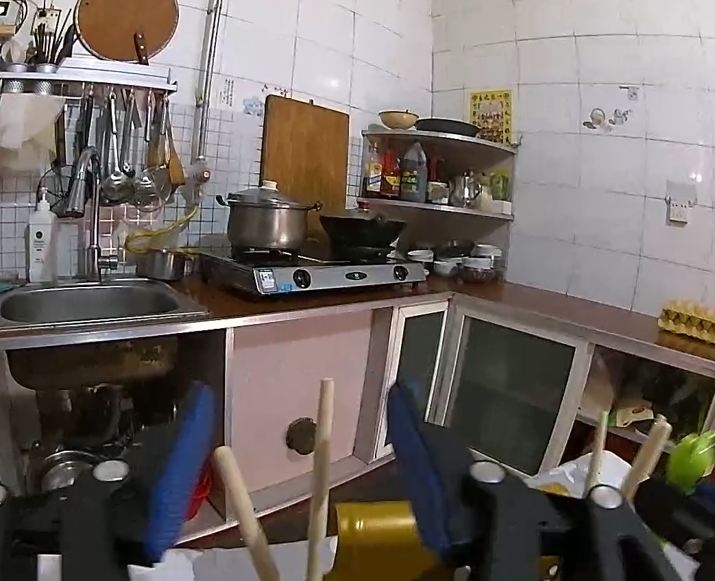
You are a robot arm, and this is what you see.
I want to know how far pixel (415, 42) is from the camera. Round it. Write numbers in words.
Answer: two hundred four centimetres
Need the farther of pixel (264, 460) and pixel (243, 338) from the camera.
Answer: pixel (264, 460)
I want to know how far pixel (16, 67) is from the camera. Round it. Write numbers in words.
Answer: seventy-seven centimetres
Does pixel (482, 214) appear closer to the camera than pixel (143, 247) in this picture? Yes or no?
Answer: no
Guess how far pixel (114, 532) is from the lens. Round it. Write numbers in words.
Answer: six centimetres
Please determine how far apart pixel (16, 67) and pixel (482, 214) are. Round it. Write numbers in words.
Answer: one hundred eighty-four centimetres
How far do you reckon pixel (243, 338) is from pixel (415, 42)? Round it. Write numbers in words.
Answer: one hundred ninety centimetres
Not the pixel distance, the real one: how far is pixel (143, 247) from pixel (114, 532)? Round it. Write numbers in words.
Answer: one hundred thirty-five centimetres
